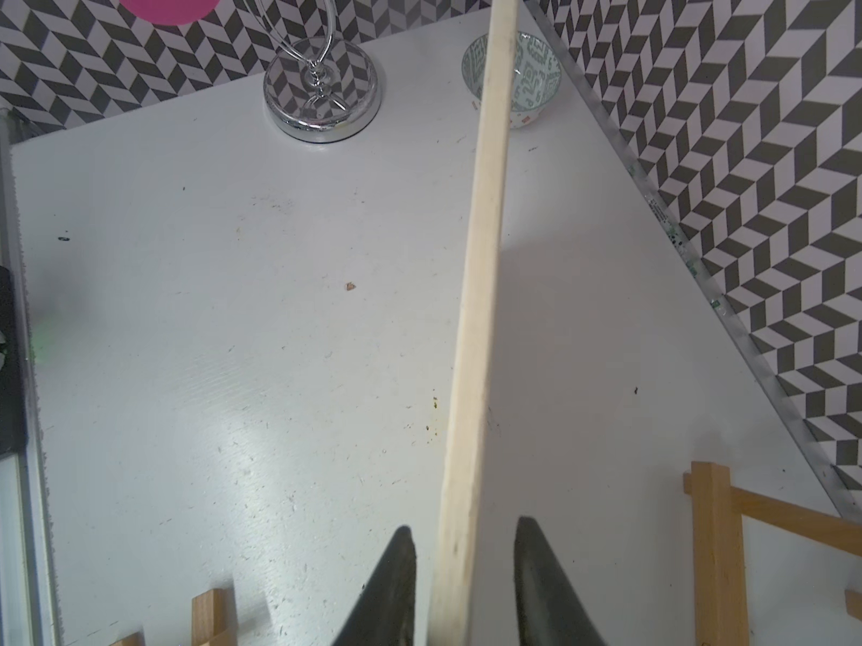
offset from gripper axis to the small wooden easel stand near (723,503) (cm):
right 25.6; down 18.2
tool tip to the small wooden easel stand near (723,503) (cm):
35.4
